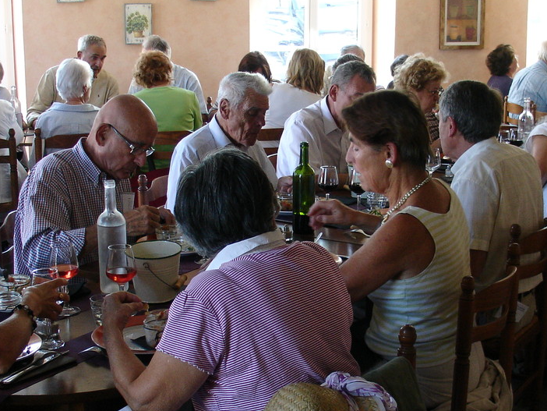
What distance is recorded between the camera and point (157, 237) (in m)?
2.92

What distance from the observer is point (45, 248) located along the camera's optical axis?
274 centimetres

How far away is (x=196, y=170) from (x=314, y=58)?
407 centimetres

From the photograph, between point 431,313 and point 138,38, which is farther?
point 138,38

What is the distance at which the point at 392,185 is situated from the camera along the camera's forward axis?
8.24ft

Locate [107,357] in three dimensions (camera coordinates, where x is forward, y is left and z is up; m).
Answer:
(1.95, 0.38, -0.34)

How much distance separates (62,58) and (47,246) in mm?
6104

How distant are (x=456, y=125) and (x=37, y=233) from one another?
1.51 metres

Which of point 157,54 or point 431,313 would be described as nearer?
point 431,313

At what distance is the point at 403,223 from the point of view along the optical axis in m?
2.31

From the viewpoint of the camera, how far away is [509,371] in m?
2.66

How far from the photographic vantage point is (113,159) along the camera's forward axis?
292cm

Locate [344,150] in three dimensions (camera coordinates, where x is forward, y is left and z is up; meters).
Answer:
(4.45, -0.36, 0.28)

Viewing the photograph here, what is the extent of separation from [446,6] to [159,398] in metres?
8.25

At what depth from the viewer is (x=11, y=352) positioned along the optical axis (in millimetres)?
1773

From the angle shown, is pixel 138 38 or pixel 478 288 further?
pixel 138 38

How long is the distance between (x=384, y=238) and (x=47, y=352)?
2.98 feet

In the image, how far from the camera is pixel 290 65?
19.4 feet

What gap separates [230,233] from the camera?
181 centimetres

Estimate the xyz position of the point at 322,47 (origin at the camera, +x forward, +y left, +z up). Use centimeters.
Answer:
(983, -56, 176)

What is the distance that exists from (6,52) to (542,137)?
262 inches

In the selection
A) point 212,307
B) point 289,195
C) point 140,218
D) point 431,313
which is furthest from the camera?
point 289,195

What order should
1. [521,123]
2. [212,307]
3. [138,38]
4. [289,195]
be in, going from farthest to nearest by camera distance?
[138,38] > [521,123] > [289,195] > [212,307]
